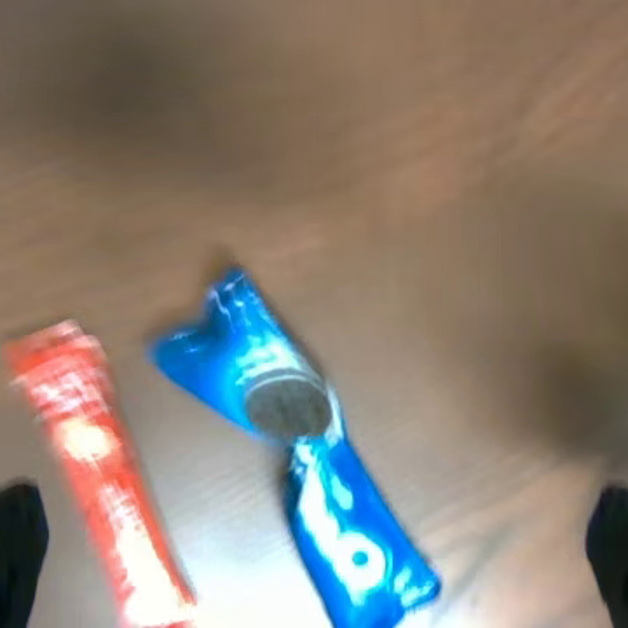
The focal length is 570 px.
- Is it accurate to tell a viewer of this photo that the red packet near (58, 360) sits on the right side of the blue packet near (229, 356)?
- No
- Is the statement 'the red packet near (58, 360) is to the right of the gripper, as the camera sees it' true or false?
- False
